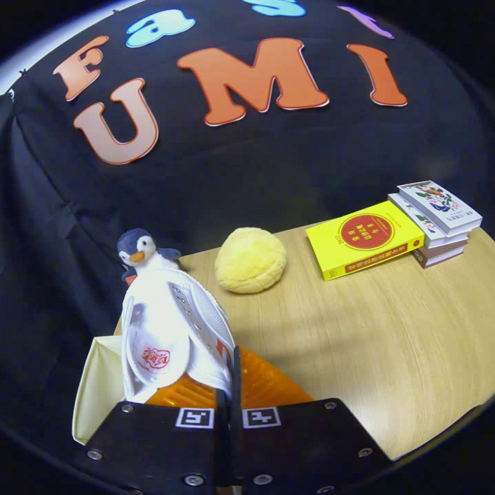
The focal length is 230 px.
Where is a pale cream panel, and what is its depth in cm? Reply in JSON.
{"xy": [93, 399], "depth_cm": 25.3}
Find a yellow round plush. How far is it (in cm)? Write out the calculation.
Location: (251, 260)
Endpoints: (215, 260), (287, 260)
Apparent size = 287 − 215 = 72 px
Actual size ≈ 15.4 cm
Distance from the camera = focal length × actual size ÷ apparent size = 230 × 15.4 ÷ 72 = 49.2 cm
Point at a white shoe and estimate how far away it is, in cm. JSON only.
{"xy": [177, 330], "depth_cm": 12.6}
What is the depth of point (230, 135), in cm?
54.7
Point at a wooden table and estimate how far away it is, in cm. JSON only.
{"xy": [399, 344], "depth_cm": 28.0}
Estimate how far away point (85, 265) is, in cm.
84.6
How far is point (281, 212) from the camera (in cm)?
69.4
